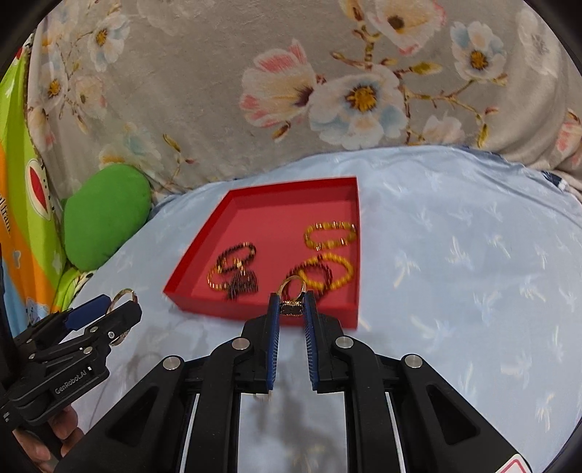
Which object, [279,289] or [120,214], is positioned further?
[120,214]

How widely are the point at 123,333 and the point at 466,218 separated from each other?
0.451 m

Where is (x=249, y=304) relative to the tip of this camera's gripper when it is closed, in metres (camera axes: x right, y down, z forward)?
(-0.044, 0.022, 0.086)

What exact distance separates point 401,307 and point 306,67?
0.445 metres

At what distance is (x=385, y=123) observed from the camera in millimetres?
429

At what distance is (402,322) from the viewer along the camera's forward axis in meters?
0.206

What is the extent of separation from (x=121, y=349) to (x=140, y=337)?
0.156ft

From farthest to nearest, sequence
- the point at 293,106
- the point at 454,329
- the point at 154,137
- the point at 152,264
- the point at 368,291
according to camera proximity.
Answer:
the point at 154,137, the point at 293,106, the point at 152,264, the point at 368,291, the point at 454,329

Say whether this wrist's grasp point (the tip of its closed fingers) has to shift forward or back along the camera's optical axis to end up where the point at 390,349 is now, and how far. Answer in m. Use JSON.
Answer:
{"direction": "forward", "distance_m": 0.059}

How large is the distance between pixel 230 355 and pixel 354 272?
221 mm

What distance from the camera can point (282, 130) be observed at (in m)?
0.471

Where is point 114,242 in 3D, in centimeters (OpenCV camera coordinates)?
(-48.3, -0.7, 46.9)

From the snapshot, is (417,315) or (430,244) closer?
(417,315)

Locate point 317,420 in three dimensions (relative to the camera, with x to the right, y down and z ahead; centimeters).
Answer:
(2.2, 15.7, 15.6)

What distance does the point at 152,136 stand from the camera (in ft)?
1.530

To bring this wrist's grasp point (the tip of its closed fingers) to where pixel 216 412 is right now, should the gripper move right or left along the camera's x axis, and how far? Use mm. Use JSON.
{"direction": "left", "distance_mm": 21}

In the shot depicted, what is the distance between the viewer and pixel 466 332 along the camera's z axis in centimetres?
17.1

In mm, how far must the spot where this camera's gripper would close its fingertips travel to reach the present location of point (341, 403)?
119

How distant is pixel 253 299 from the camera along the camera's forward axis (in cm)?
27.6

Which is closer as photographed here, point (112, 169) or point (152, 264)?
point (152, 264)

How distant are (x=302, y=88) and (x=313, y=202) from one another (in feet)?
0.814

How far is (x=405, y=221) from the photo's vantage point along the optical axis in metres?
0.312

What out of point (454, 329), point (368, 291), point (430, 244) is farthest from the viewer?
point (430, 244)

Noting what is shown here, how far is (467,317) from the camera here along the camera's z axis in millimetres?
181

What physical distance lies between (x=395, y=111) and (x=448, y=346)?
46.6cm

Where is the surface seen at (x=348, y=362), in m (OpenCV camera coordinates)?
(0.019, 0.040, 0.067)

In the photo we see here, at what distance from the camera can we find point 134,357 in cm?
23.6
